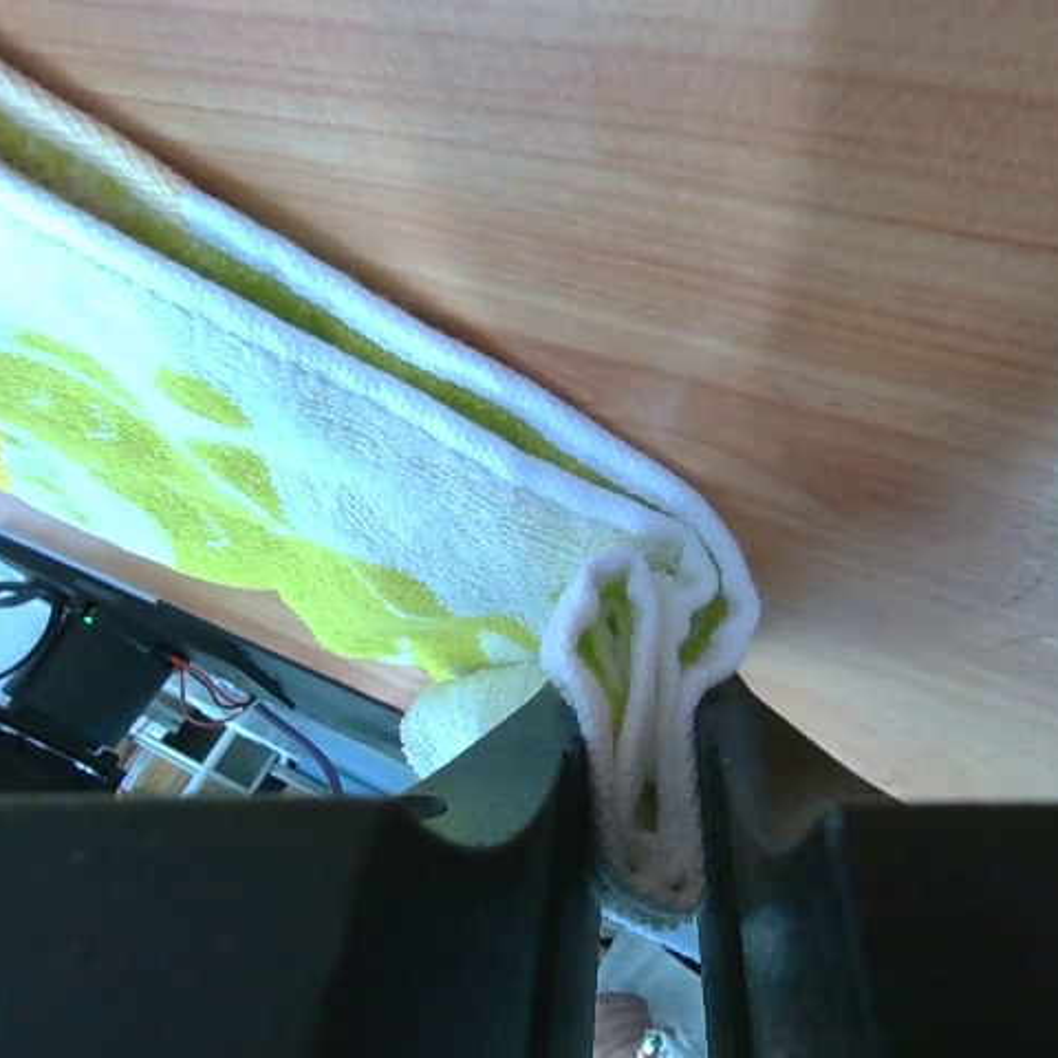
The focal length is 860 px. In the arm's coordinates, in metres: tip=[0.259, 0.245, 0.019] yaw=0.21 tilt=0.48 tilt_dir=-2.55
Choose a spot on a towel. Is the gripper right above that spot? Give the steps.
Towel: pixel (184, 386)
Going straight down, the gripper lands at: (661, 618)
Offset right in the image ~ -0.072 m
Offset up in the image ~ 0.042 m
Image right, in the arm's axes = (cos(yaw), sin(yaw)) = (cos(0.21), sin(0.21)) = (0.978, 0.208)
Image up, in the arm's axes = (-sin(yaw), cos(yaw)) = (-0.208, 0.978)
Move = offset right * image right + offset up * image up = -0.072 * (0.978, 0.208) + 0.042 * (-0.208, 0.978) = (-0.079, 0.026) m
New position = tip + move = (0.259, 0.245) + (-0.079, 0.026) = (0.180, 0.271) m
Length of the move = sqrt((-0.079)**2 + 0.026**2) = 0.083 m
Lined up (within 0.02 m)? 0.083 >= 0.02, so no
